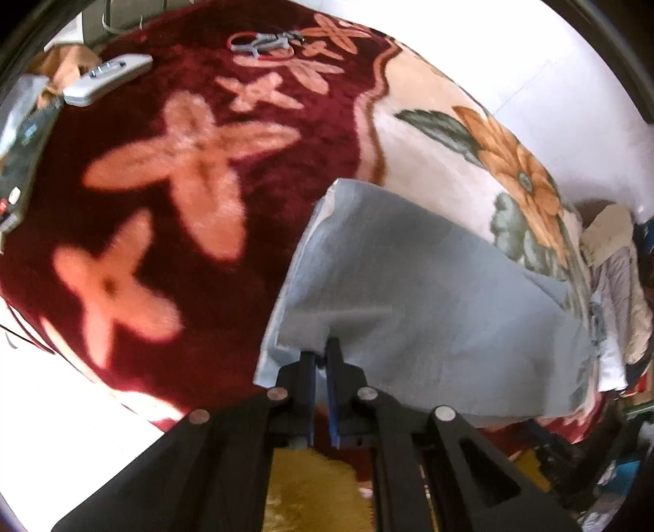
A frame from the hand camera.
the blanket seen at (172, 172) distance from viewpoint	14.4 centimetres
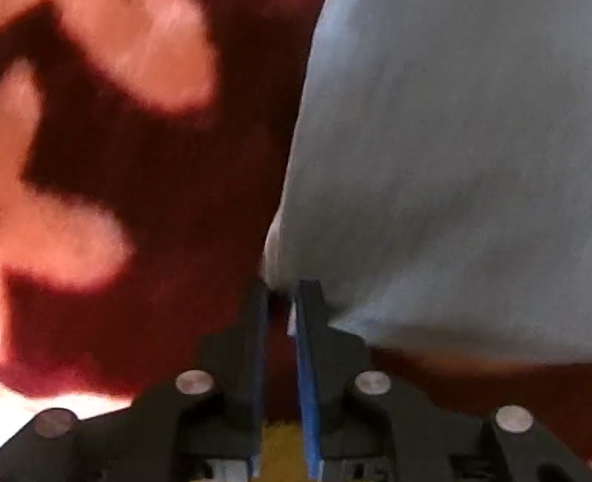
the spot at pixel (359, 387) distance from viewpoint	8.2 centimetres
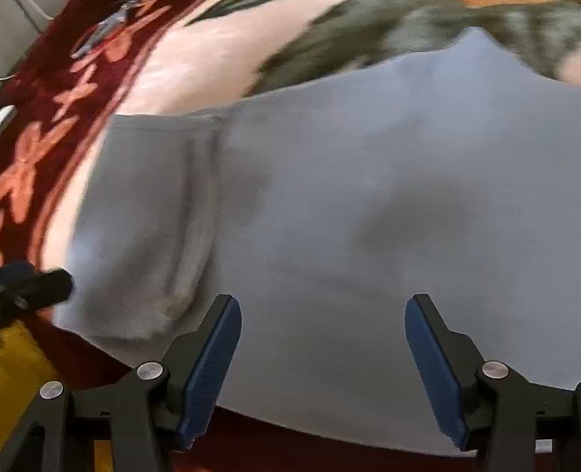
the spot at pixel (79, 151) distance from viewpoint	30.2 centimetres
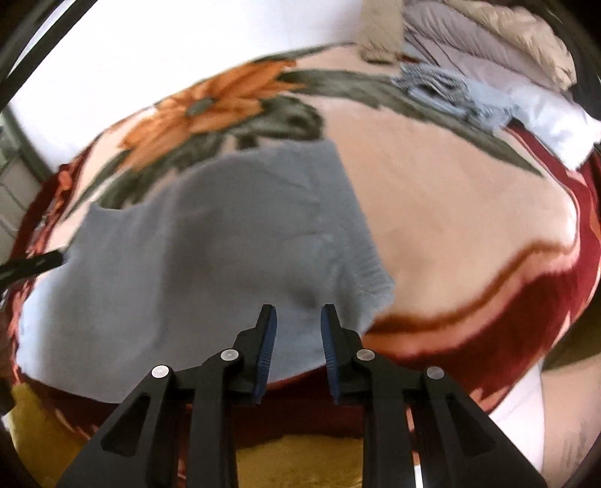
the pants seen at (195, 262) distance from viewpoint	15.8 centimetres
